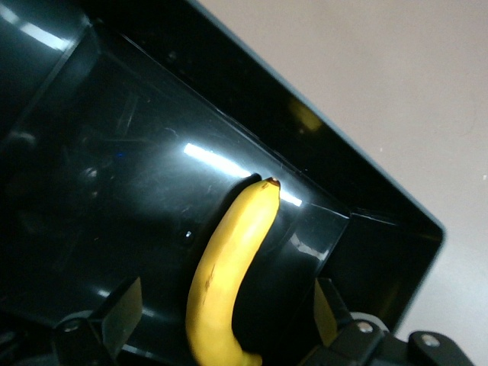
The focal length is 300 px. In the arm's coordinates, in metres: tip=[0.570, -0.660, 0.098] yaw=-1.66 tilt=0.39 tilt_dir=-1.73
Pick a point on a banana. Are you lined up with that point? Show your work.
Banana: pixel (229, 267)
Where the gripper would land: (190, 245)
Error right in the image: about 0.024 m
Error up in the image: about -0.010 m
Image right, in the arm's axes = (cos(yaw), sin(yaw)) = (cos(-1.66), sin(-1.66)) = (-0.089, -0.996)
Image up, in the arm's axes = (-sin(yaw), cos(yaw)) = (0.996, -0.089)
Move = error right * image right + error up * image up = 0.024 * (-0.089, -0.996) + (-0.010) * (0.996, -0.089) = (-0.012, -0.023) m
New position = tip + move = (0.570, -0.660) + (-0.012, -0.023) = (0.558, -0.683) m
Distance to move = sqrt((-0.012)^2 + (-0.023)^2) = 0.026 m
Lined up (within 0.02 m)? 0.026 >= 0.02, so no
